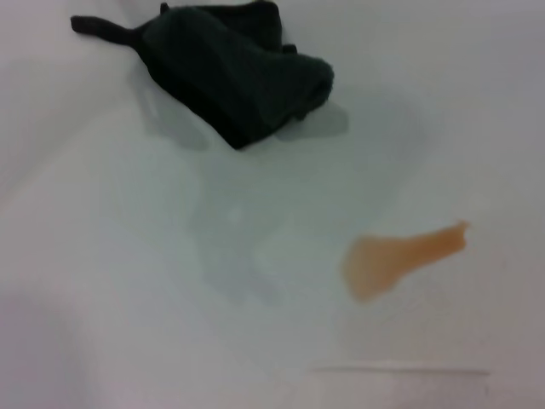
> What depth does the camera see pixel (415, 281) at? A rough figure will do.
Pixel (415, 281) sits about 25 cm away.
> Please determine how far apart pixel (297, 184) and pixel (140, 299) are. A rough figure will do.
Somewhere around 10 cm.
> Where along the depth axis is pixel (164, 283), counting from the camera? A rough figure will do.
That's 26 cm.
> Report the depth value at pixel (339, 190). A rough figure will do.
The camera is 28 cm from pixel (339, 190).
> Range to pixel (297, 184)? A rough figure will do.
About 28 cm from the camera.
